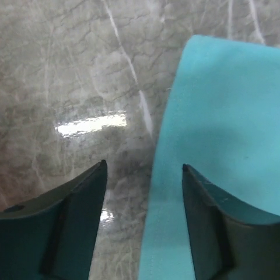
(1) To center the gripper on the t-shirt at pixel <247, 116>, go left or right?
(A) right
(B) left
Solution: A
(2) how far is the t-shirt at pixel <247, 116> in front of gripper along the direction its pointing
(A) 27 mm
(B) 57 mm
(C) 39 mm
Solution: C
